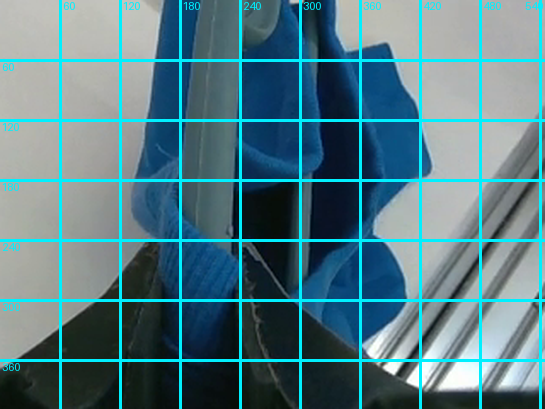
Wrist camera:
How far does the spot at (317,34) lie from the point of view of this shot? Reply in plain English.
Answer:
Depth: 20.5cm.
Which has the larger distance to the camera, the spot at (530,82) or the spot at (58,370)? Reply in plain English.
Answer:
The spot at (530,82) is the more distant one.
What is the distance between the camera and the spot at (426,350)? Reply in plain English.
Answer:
Estimated at 46.6cm.
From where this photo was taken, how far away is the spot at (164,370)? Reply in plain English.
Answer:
10.8cm from the camera.
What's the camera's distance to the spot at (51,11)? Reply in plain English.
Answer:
Maybe 52.9cm.
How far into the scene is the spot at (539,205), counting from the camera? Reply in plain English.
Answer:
52.9cm from the camera.
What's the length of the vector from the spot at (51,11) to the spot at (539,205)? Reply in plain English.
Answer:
It comes to 41.5cm.
